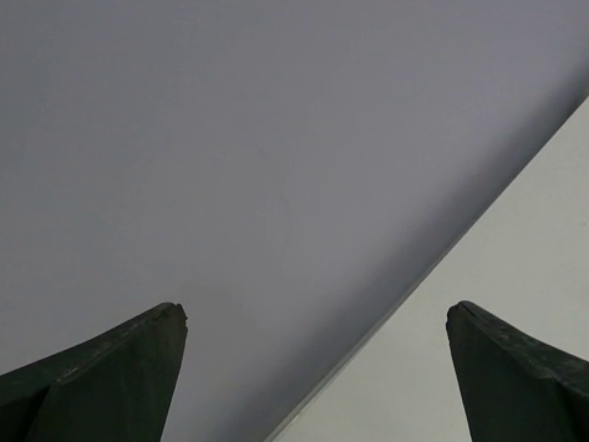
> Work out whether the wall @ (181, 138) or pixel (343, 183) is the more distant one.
pixel (343, 183)
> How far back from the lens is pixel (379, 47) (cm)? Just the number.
30.0
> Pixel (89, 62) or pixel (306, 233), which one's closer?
pixel (89, 62)
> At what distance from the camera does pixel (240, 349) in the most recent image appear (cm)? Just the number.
31.4
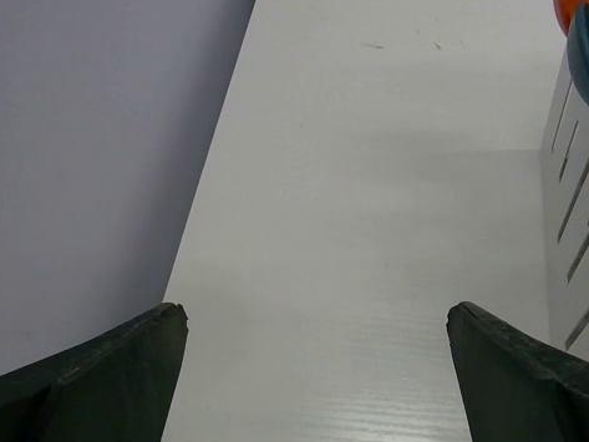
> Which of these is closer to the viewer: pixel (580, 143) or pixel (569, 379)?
pixel (569, 379)
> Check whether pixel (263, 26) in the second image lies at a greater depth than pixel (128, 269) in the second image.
yes
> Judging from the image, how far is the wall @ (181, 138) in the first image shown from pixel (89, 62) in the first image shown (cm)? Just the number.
5.1
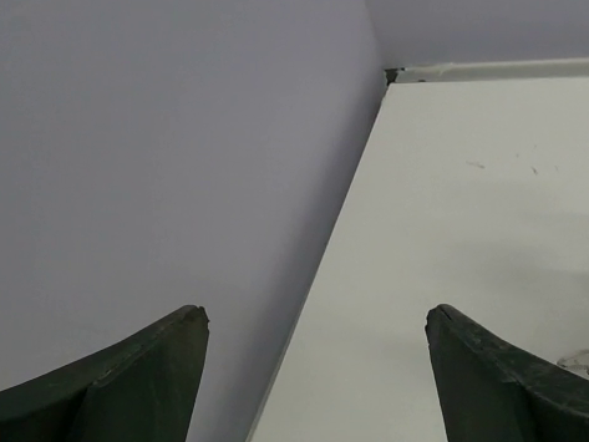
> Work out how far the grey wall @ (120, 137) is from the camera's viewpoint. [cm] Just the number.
30.2
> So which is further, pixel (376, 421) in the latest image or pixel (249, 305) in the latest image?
pixel (249, 305) in the latest image
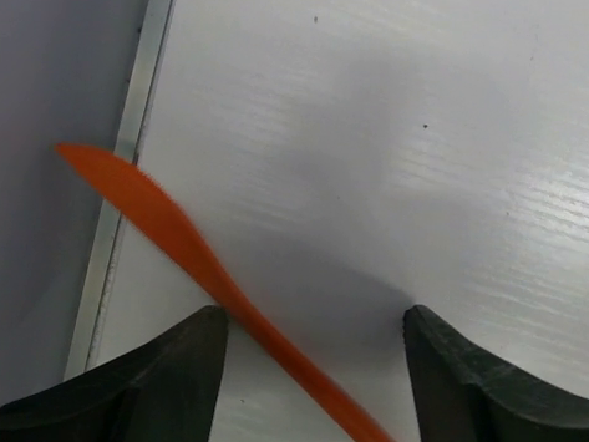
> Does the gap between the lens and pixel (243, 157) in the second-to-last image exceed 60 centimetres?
no
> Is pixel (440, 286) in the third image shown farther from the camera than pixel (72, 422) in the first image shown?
yes
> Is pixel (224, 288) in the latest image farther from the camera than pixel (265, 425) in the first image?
no
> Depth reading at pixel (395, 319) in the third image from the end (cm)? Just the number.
29.7
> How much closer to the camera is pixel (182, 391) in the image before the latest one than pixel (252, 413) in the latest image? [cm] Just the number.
2.9
